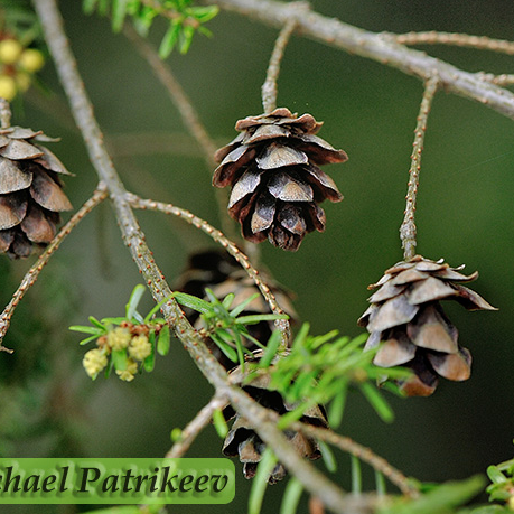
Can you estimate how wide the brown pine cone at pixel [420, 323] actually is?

1.8 cm

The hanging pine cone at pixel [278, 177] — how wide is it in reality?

1.9 cm

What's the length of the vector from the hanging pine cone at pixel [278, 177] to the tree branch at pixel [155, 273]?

2.2 cm

